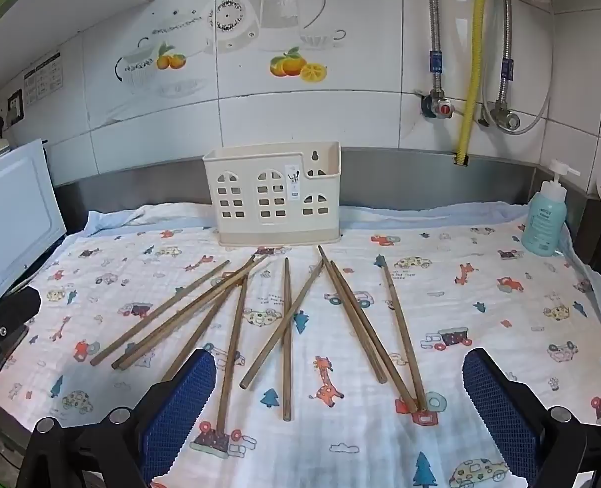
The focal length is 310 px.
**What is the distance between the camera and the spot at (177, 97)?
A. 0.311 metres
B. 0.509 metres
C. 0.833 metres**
B

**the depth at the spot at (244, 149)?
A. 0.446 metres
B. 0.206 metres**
A

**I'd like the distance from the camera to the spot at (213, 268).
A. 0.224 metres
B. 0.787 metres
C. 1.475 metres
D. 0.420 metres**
D

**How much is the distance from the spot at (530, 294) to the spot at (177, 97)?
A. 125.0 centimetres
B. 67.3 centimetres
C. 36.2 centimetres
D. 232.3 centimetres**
B

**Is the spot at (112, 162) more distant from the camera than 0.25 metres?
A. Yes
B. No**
A

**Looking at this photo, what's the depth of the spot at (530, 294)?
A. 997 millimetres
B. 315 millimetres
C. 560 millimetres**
B

